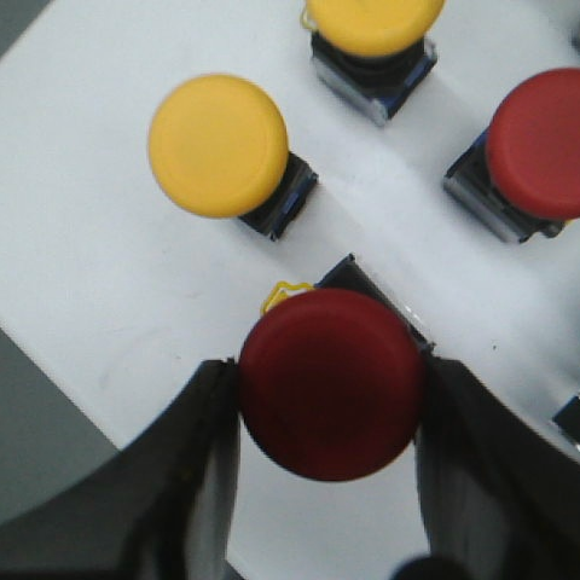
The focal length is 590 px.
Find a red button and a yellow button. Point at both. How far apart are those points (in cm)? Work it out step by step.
Red button: at (563, 135), depth ≈ 15.2 cm
Yellow button: at (218, 133), depth ≈ 15.9 cm
Gap in the image plane ≈ 8.9 cm
Depth gap = 15.9 - 15.2 = 0.7 cm
Distance = √(gap in the image plane² + depth gap²) = √(8.9² + 0.7²) = 8.9 cm
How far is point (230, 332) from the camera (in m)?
0.23
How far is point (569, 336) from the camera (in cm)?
22.3
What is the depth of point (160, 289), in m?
0.24
